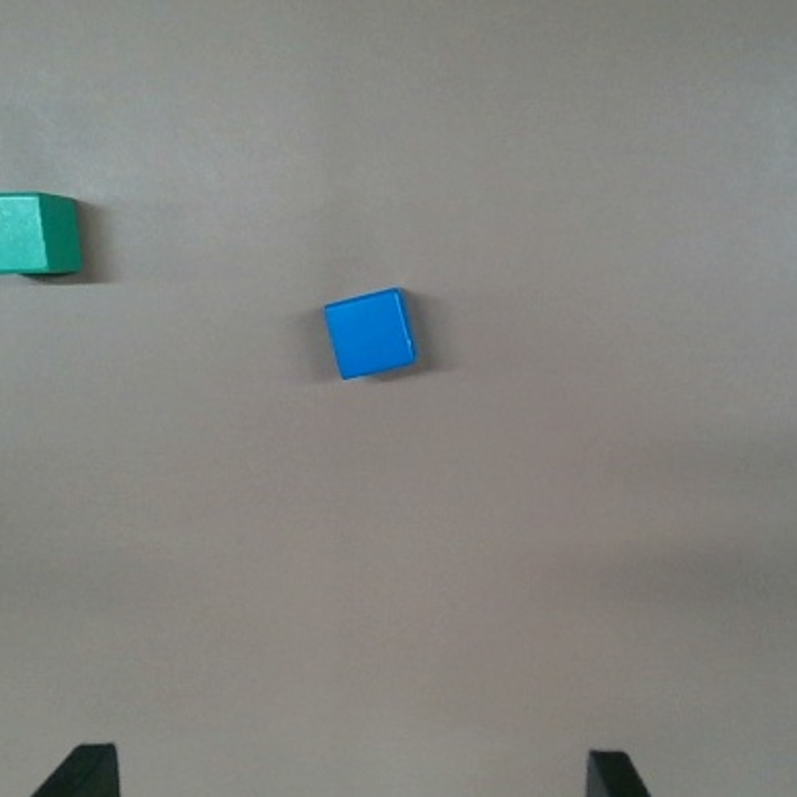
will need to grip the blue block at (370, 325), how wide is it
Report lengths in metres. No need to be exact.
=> 0.05 metres.
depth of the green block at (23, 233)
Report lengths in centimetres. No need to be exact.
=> 50 centimetres.
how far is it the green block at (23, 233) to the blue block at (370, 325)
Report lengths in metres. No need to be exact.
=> 0.23 metres.
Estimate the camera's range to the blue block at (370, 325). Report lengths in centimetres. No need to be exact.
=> 51 centimetres.
